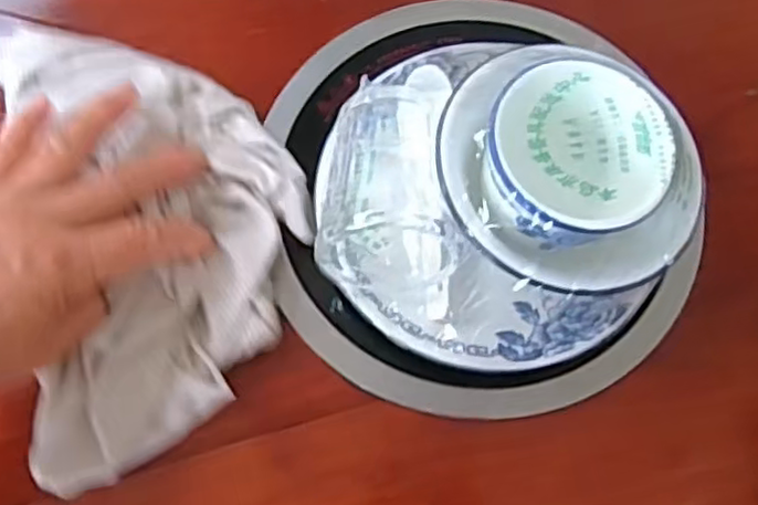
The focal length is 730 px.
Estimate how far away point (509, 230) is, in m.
0.282
